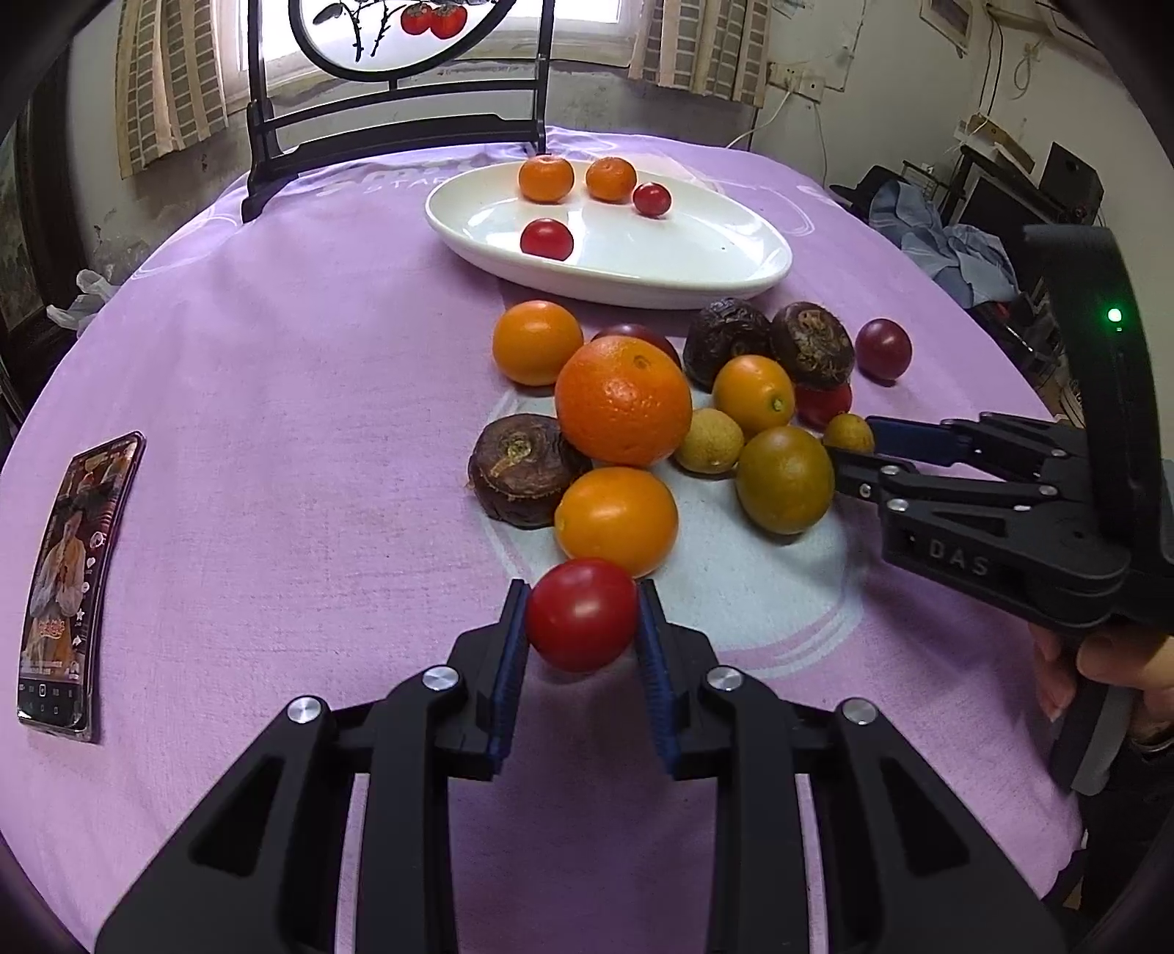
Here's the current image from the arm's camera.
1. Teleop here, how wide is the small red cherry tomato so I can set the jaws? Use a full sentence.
The width of the small red cherry tomato is 1.1 inches.
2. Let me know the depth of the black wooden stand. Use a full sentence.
Seen from the camera, the black wooden stand lies at a depth of 15.2 inches.
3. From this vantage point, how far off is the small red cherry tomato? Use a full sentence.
Looking through the camera, the small red cherry tomato is about 4.1 inches away.
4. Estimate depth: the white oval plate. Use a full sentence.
The range from the camera to the white oval plate is 8.0 inches.
